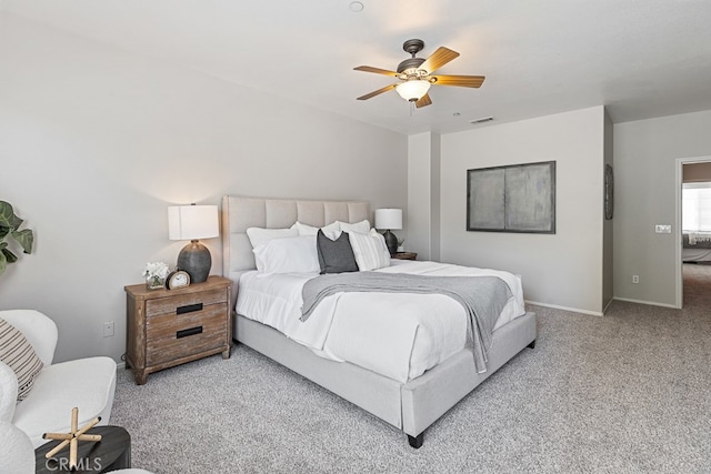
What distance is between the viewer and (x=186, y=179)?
129 inches

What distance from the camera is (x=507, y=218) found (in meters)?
5.13

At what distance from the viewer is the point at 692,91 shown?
3.76m

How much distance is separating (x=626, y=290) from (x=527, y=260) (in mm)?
1614

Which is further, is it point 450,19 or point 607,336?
point 607,336

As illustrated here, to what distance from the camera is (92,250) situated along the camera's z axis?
2.76m

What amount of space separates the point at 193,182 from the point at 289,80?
1.36m

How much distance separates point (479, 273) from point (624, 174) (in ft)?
11.7

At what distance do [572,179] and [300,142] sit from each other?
3456 millimetres

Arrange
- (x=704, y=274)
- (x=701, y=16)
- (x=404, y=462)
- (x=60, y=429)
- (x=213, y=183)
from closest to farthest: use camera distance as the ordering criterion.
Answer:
(x=60, y=429)
(x=404, y=462)
(x=701, y=16)
(x=213, y=183)
(x=704, y=274)

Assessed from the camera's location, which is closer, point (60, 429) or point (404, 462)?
point (60, 429)

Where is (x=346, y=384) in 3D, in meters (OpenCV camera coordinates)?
(-0.06, 0.93, 2.24)

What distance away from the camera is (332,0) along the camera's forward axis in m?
2.21

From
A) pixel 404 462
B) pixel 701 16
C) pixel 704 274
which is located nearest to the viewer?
pixel 404 462

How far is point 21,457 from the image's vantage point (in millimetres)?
783

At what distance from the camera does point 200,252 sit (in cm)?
307

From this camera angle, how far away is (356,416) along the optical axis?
2.22 m

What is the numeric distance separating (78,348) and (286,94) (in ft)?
9.89

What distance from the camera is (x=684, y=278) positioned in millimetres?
6754

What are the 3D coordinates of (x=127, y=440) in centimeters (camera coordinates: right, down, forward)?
(-76, 68, 118)

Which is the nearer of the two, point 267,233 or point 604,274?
point 267,233

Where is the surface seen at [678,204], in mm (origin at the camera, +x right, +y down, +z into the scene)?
(4272, -426, 4684)

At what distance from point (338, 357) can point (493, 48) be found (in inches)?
103
